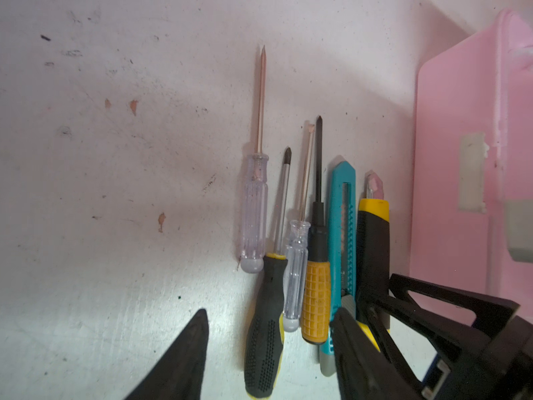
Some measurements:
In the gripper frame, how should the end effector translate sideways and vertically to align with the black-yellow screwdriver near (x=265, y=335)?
0.1 cm left, then 5.0 cm down
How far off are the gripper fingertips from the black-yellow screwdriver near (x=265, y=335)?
about 5.7 cm
